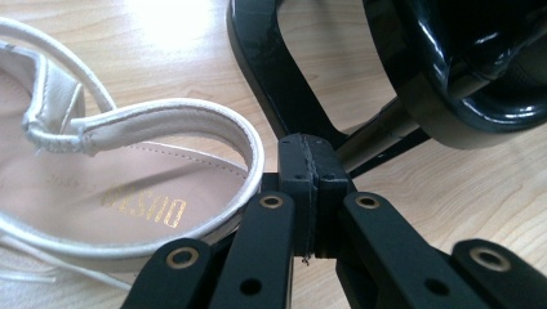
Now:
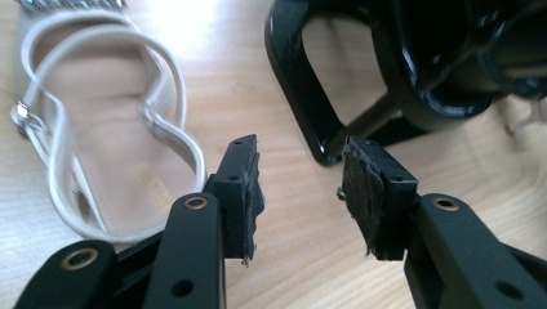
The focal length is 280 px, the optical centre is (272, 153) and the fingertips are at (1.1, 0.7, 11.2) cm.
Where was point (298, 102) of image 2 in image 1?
[275, 109]
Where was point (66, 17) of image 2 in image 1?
out of view
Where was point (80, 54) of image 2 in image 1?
out of view
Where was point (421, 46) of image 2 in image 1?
[456, 20]
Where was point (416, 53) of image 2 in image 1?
[446, 31]
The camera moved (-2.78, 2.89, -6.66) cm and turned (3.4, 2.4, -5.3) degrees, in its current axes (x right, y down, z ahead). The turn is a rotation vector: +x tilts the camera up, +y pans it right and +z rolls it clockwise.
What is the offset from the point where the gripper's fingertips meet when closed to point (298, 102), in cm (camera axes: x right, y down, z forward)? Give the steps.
Match in image 1: (275, 109)
Lens distortion: small
Without the rotation = (275, 109) rotated by (-3.4, -2.4, 5.3) degrees = (267, 126)
Disparity in x = 267 - 298 = -31 px
Pixels from centre = 267 - 272 = -5 px
Depth = (focal length · move right - pixels from centre · move ahead) / disparity = (280 · (-2.78) - (-5) · (-6.66)) / (-31) = (-778.4 - 33.3) / (-31) = -811.7 / (-31) = 26.2 cm
Right of the camera = (x - centre x) · depth / focal length = (298 - 272) · 26.2 / 280 = 2.4 cm
Down from the camera = (y - centre y) · depth / focal length = (102 - 153) · 26.2 / 280 = -4.8 cm
From the fingertips = (right, down, depth) - fingertips = (2.4, -4.8, 26.2) - (1.1, 0.7, 11.2) = (1.3, -5.5, 15.0) cm
Between the fingers? no
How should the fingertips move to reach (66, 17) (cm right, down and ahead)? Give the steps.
Match in image 1: out of view, so can't triangulate
Estimated depth ≈ 16.4 cm
Right of the camera ≈ -12.2 cm
Down from the camera ≈ -8.1 cm
From the fingertips = (right, down, depth) - fingertips = (-12.2, -8.1, 16.4) - (1.1, 0.7, 11.2) = (-13.3, -8.8, 5.2) cm
Between the fingers? no
